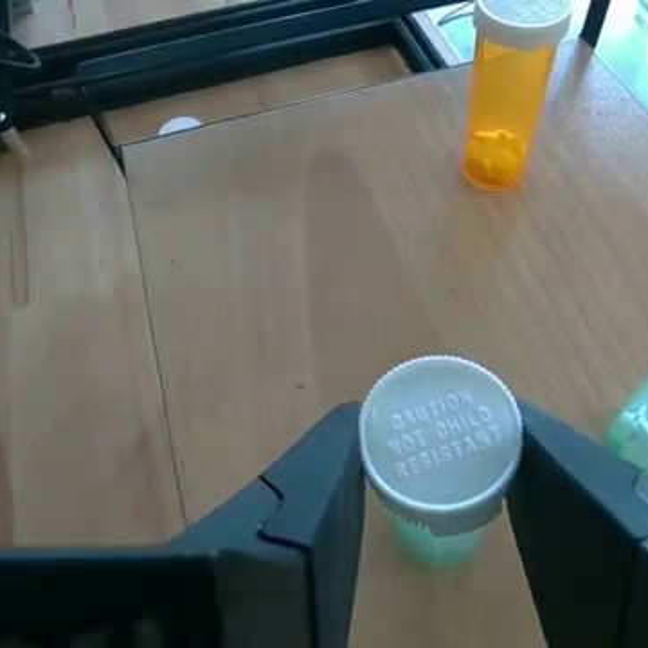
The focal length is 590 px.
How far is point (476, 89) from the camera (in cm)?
17.9
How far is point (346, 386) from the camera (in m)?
0.16
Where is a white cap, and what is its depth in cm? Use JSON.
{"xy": [441, 429], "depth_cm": 8.9}
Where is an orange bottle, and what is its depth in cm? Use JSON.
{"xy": [522, 26], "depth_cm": 15.1}
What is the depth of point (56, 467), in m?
0.30
